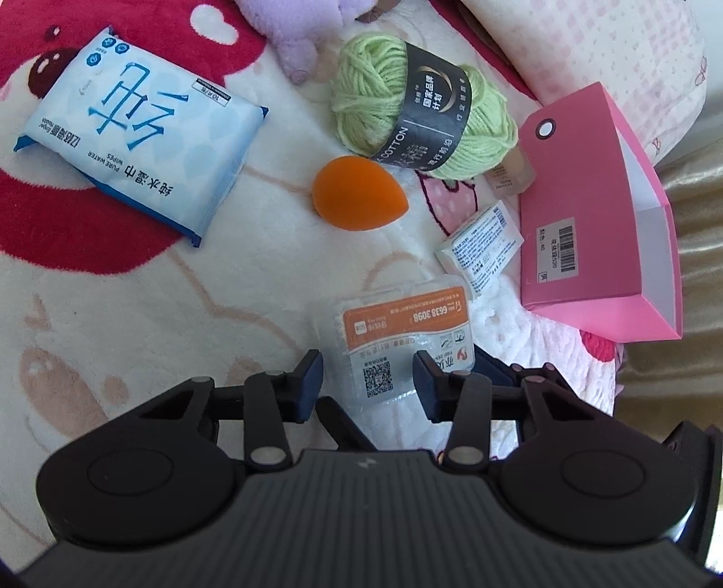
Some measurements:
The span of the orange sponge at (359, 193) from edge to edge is 4.3 cm.
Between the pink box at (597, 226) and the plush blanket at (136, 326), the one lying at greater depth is the pink box.
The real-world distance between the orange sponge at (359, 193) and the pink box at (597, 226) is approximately 18.2 cm.
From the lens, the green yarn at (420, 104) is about 15.6 cm away.
